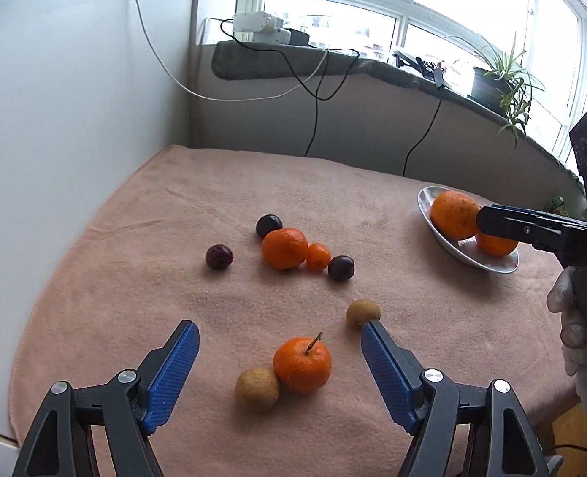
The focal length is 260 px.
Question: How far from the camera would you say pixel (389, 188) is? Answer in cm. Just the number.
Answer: 38.6

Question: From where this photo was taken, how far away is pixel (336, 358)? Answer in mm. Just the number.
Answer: 172

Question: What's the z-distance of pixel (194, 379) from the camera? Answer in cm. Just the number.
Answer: 14.4

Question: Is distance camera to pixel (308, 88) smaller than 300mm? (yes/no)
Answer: No

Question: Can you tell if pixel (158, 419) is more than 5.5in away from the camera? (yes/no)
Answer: No

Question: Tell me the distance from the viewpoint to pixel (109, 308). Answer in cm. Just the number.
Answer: 16.7

